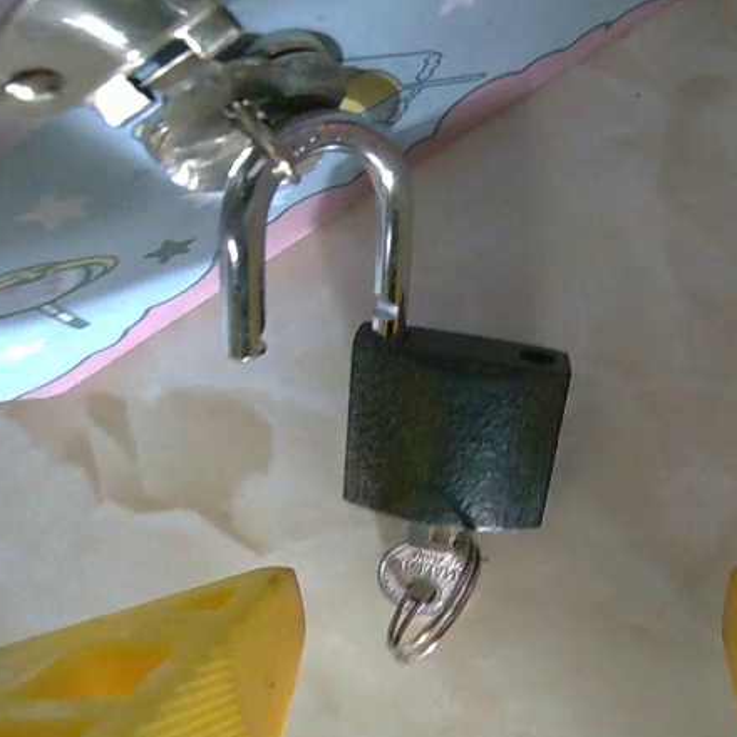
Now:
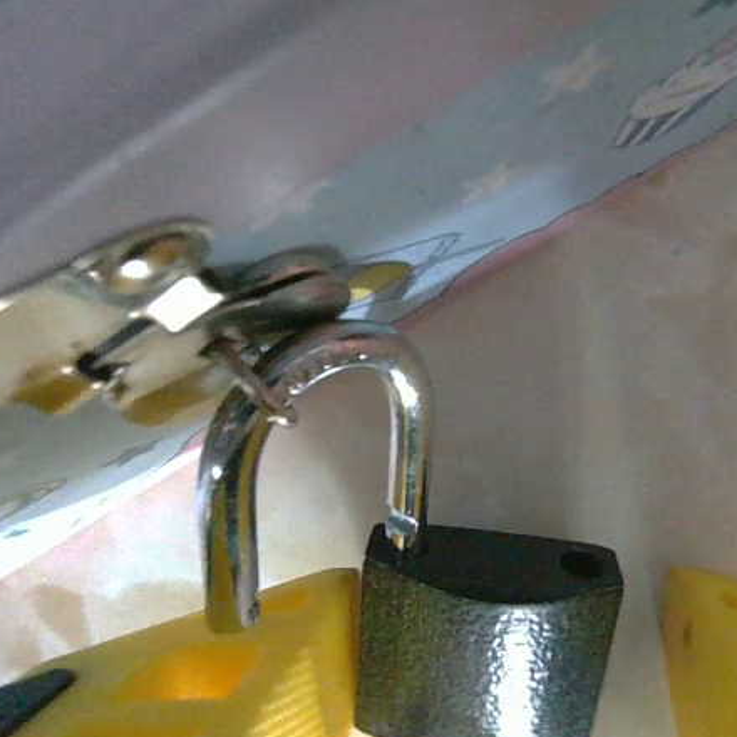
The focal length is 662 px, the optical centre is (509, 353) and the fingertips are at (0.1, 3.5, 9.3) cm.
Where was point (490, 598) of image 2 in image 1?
[457, 372]
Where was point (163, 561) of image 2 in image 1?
[193, 373]
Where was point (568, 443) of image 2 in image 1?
[539, 265]
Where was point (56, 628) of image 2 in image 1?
[104, 429]
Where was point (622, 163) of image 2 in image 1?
[585, 5]
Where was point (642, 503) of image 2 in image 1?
[602, 318]
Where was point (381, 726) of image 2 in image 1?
[365, 496]
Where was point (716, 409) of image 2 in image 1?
[671, 234]
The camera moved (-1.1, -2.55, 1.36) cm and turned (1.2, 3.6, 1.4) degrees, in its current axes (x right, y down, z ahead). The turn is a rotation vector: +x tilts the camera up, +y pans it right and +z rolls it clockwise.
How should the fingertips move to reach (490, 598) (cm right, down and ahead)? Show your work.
Match in image 1: (457, 372)
Lens distortion: small
Without the rotation = (457, 372) rotated by (-1.2, -3.6, -1.4) degrees = (415, 388)
Disparity in y = 388 - 598 = -210 px
Pixels from centre = 388 - 353 = 35 px
Depth = (focal length · move down - pixels from centre · move ahead) / disparity = (662 · (-2.55) - 35 · 1.36) / (-210) = (-1688.1 - 47.6) / (-210) = -1735.7 / (-210) = 8.3 cm
Right of the camera = (x - centre x) · depth / focal length = (490 - 509) · 8.3 / 662 = -0.2 cm
Down from the camera = (y - centre y) · depth / focal length = (598 - 353) · 8.3 / 662 = 3.1 cm
From the fingertips = (right, down, depth) - fingertips = (-0.2, 3.1, 8.3) - (0.1, 3.5, 9.3) = (-0.3, -0.4, -1.0) cm
Between the fingers? yes
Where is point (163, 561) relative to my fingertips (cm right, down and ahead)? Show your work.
Match in image 1: (193, 373)
Lens distortion: small
Without the rotation = (193, 373) rotated by (-1.2, -3.6, -1.4) degrees = (141, 396)
Disparity in y = 396 - 561 = -165 px
Pixels from centre = 396 - 353 = 43 px
Depth = (focal length · move down - pixels from centre · move ahead) / disparity = (662 · (-2.55) - 43 · 1.36) / (-165) = (-1688.1 - 58.48) / (-165) = -1746.58 / (-165) = 10.6 cm
Right of the camera = (x - centre x) · depth / focal length = (163 - 509) · 10.6 / 662 = -5.5 cm
Down from the camera = (y - centre y) · depth / focal length = (561 - 353) · 10.6 / 662 = 3.3 cm
From the fingertips = (right, down, depth) - fingertips = (-5.5, 3.3, 10.6) - (0.1, 3.5, 9.3) = (-5.6, -0.2, 1.3) cm
Between the fingers? no
